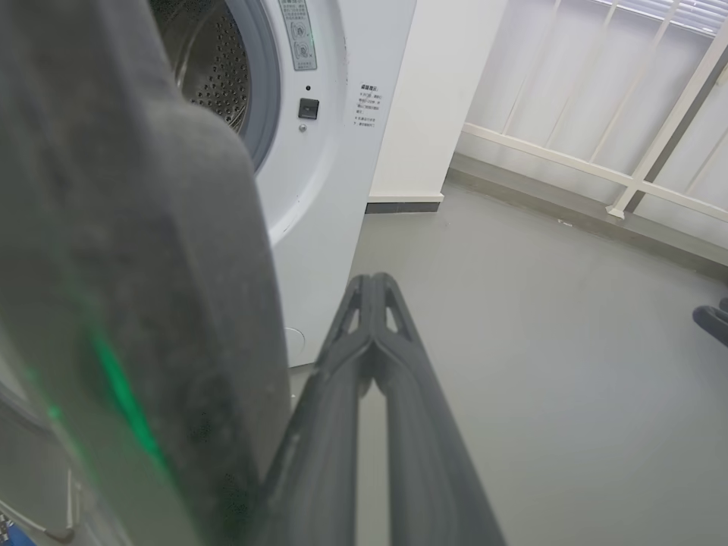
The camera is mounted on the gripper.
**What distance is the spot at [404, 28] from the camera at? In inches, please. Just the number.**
15.3

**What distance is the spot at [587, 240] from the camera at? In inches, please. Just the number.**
58.2

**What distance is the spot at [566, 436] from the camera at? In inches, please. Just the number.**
28.4

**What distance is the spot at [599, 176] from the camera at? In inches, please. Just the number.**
59.3

